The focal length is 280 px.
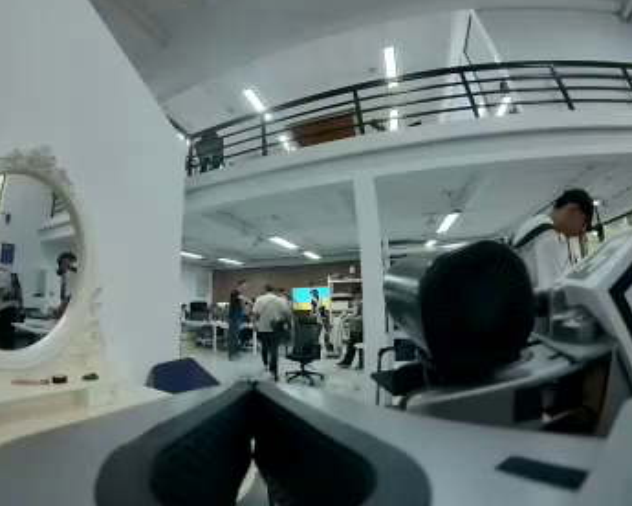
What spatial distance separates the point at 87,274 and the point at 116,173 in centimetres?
42.8

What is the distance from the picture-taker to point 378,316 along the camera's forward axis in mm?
2624

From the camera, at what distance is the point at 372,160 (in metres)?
2.792

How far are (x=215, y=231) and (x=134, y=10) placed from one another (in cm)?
371.6

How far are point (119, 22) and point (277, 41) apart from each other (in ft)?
7.801

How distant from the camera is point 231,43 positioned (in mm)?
3422

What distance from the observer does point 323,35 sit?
11.357 ft

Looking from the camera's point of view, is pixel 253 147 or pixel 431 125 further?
pixel 253 147

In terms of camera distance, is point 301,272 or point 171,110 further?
point 301,272

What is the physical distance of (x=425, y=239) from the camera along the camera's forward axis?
5.194 meters

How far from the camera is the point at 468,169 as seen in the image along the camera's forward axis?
2678mm

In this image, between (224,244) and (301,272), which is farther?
(301,272)

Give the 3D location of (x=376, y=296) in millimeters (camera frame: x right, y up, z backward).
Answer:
(572, -402, -2644)

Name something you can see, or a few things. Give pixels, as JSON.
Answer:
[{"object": "dryer", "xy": [475, 312]}]

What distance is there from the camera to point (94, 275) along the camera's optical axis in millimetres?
762

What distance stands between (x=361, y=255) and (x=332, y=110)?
1926 millimetres

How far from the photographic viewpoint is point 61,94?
0.608 meters

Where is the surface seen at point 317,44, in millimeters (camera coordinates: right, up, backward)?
(173, 3189, -3711)
